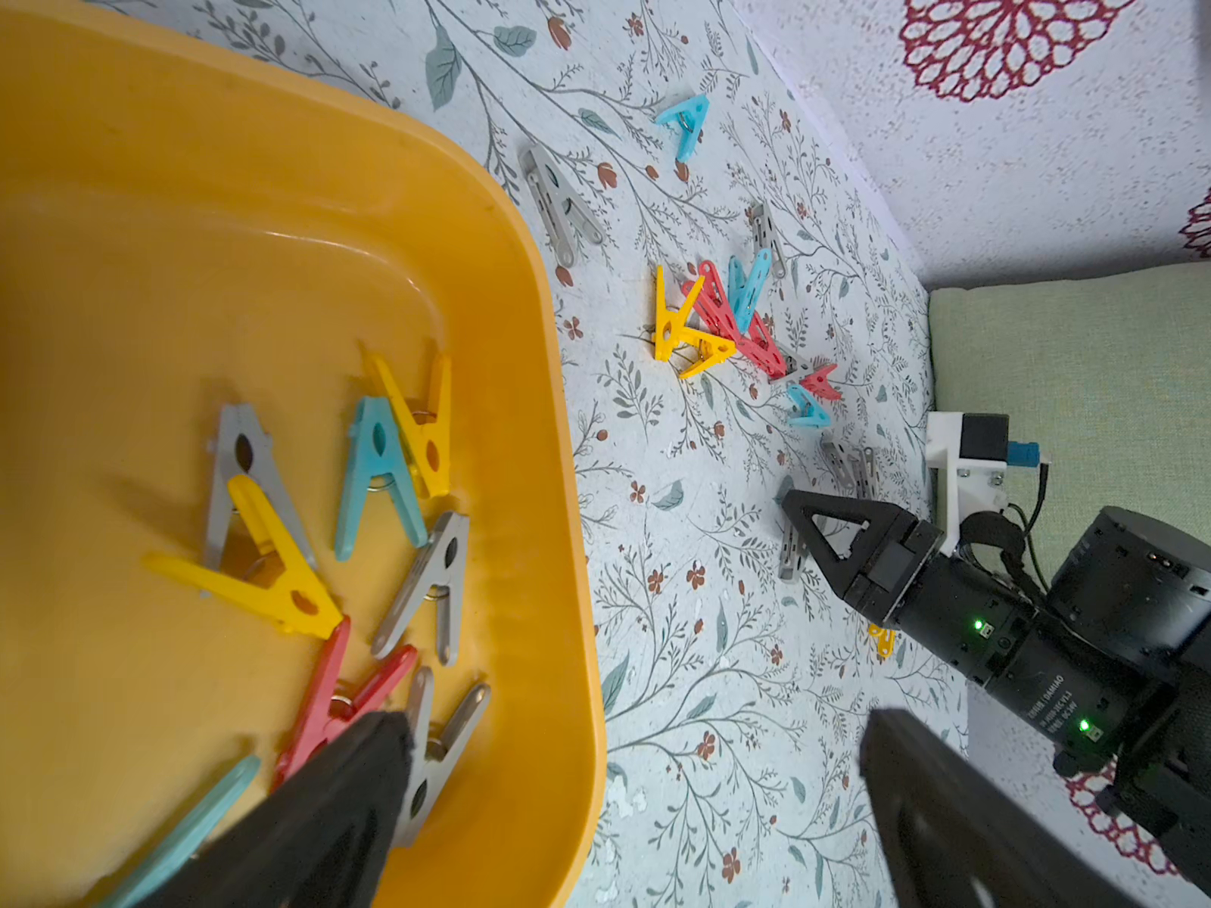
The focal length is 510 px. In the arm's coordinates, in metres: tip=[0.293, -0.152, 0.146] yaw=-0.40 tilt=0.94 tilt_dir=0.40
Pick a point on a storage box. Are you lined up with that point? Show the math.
Storage box: at (193, 197)
Going straight down, the gripper lands at: (407, 636)
Offset right in the image ~ -0.072 m
Offset up in the image ~ 0.132 m
Image right, in the arm's axes = (cos(yaw), sin(yaw)) = (cos(-0.40), sin(-0.40)) = (0.921, -0.389)
Image up, in the arm's axes = (-sin(yaw), cos(yaw)) = (0.389, 0.921)
Move = offset right * image right + offset up * image up = -0.072 * (0.921, -0.389) + 0.132 * (0.389, 0.921) = (-0.015, 0.150) m
Goal = tip + move = (0.293, -0.152) + (-0.015, 0.150) = (0.278, -0.002) m
Distance to move = sqrt((-0.015)**2 + 0.150**2) = 0.151 m
Lined up (within 0.02 m)? 0.151 >= 0.02, so no
